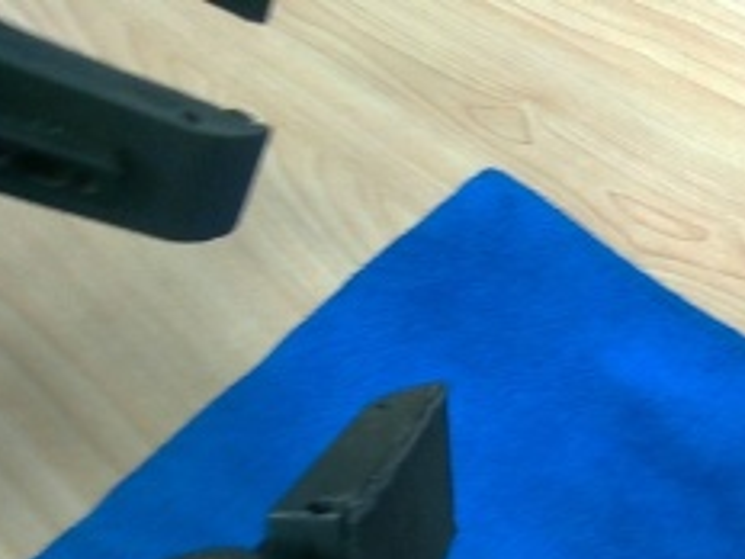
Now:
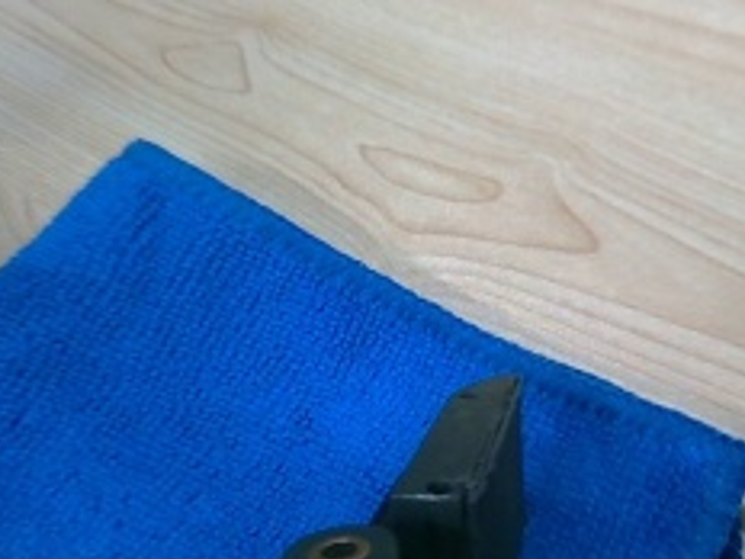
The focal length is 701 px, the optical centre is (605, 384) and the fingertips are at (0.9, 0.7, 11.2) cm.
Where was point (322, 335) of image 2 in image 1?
[601, 305]
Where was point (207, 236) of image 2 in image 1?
[537, 233]
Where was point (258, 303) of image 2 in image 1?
[562, 279]
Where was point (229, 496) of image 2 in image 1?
[524, 405]
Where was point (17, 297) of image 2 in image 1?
[415, 254]
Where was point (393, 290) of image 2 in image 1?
[647, 286]
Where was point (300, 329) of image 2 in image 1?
[587, 299]
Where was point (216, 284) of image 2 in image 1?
[539, 263]
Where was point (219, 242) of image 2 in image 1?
[544, 238]
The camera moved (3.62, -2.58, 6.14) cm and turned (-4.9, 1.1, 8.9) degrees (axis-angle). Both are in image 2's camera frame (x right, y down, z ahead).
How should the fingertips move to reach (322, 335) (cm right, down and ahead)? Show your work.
In image 1: (601, 305)
Lens distortion: small
Without the rotation = (601, 305) rotated by (4.9, -1.1, -8.9) degrees = (570, 246)
Shift in x = 570 - 322 = 248 px
Pixels from centre = 570 - 605 = -35 px
Depth = (focal length * move right - pixels from centre * move ahead) / shift = (701 * 3.62 - (-35) * 6.14) / 248 = (2537.62 - (-214.9)) / 248 = 2752.52 / 248 = 11.1 cm
Right of the camera = (x - centre x) * depth / focal length = (322 - 605) * 11.1 / 701 = -4.5 cm
Down from the camera = (y - centre y) * depth / focal length = (335 - 384) * 11.1 / 701 = -0.8 cm
From the fingertips = (right, down, depth) - fingertips = (-4.5, -0.8, 11.1) - (0.9, 0.7, 11.2) = (-5.4, -1.5, -0.1) cm
Would closing now pinch that exact spot? no
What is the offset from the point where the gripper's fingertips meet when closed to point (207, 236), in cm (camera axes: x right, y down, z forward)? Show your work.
In image 1: (537, 233)
Lens distortion: small
Without the rotation = (537, 233) rotated by (4.9, -1.1, -8.9) degrees = (494, 183)
Shift in x = 494 - 207 = 287 px
Pixels from centre = 494 - 605 = -111 px
Depth = (focal length * move right - pixels from centre * move ahead) / shift = (701 * 3.62 - (-111) * 6.14) / 287 = (2537.62 - (-681.54)) / 287 = 3219.16 / 287 = 11.2 cm
Right of the camera = (x - centre x) * depth / focal length = (207 - 605) * 11.2 / 701 = -6.4 cm
Down from the camera = (y - centre y) * depth / focal length = (236 - 384) * 11.2 / 701 = -2.4 cm
From the fingertips = (right, down, depth) - fingertips = (-6.4, -2.4, 11.2) - (0.9, 0.7, 11.2) = (-7.3, -3.1, 0.0) cm
Would closing now pinch that exact spot? no
